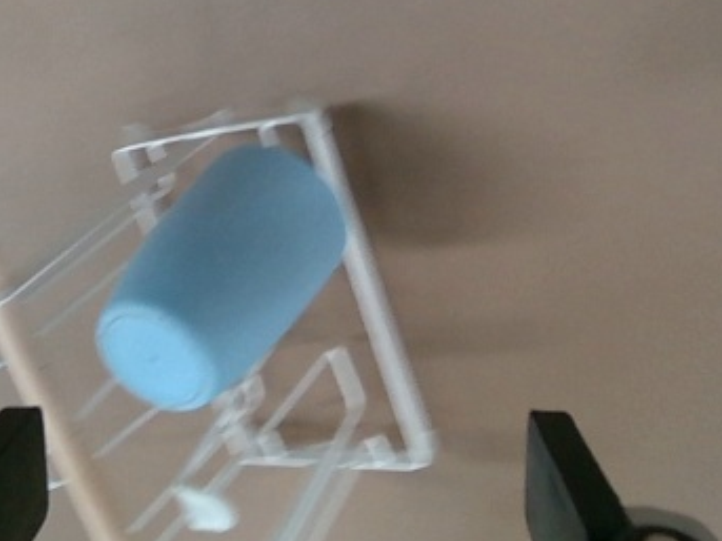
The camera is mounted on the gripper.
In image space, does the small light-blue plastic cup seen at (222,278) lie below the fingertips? No.
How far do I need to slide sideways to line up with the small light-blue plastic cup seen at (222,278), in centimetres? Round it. 3 centimetres to the left, more or less.
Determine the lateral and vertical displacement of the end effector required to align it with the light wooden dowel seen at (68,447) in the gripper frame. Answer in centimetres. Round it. Go 10 centimetres to the left and 7 centimetres down.
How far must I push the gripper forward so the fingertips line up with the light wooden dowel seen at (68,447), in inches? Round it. 6 inches from the fingertips.
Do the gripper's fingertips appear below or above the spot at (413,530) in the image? The gripper's fingertips appear above the spot at (413,530) in the image.
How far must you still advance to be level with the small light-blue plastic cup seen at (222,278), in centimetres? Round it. Something like 15 centimetres.
